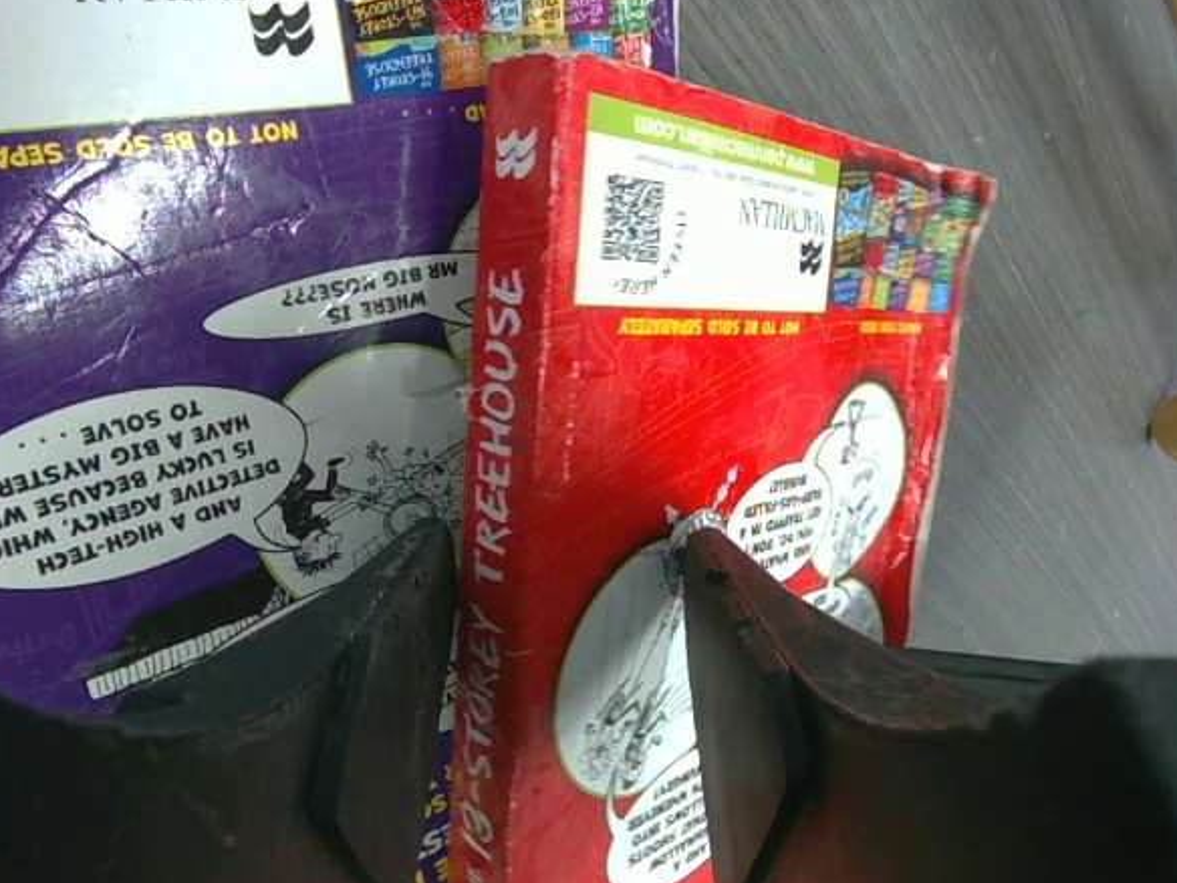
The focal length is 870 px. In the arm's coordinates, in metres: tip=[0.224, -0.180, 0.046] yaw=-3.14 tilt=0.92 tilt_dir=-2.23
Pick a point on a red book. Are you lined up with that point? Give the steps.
Red book: at (704, 394)
Spot straight below the gripper: (561, 549)
Gap right in the picture ≈ 0.019 m
Gap up in the picture ≈ 0.027 m
Picture right, in the arm's axes = (cos(yaw), sin(yaw)) = (cos(-3.14), sin(-3.14)) = (-1.000, -0.002)
Picture up, in the arm's axes = (-sin(yaw), cos(yaw)) = (0.002, -1.000)
Move = gap right × picture right + gap up × picture up = 0.019 × (-1.000, -0.002) + 0.027 × (0.002, -1.000) = (-0.019, -0.027) m
Goal = tip + move = (0.224, -0.180) + (-0.019, -0.027) = (0.205, -0.207) m
Distance to move = √((-0.019)² + (-0.027)²) = 0.033 m
Lined up (within 0.02 m)? 0.033 ≥ 0.02, so no
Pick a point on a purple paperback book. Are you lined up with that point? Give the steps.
Purple paperback book: at (103, 172)
Spot straight below the gripper: (561, 549)
Gap right in the picture ≈ -0.063 m
Gap up in the picture ≈ 0.059 m
Picture right, in the arm's axes = (cos(yaw), sin(yaw)) = (cos(-3.14), sin(-3.14)) = (-1.000, -0.002)
Picture up, in the arm's axes = (-sin(yaw), cos(yaw)) = (0.002, -1.000)
Move = gap right × picture right + gap up × picture up = -0.063 × (-1.000, -0.002) + 0.059 × (0.002, -1.000) = (0.063, -0.059) m
Goal = tip + move = (0.224, -0.180) + (0.063, -0.059) = (0.287, -0.239) m
Distance to move = √(0.063² + (-0.059)²) = 0.086 m
Lined up (within 0.02 m)? 0.086 ≥ 0.02, so no
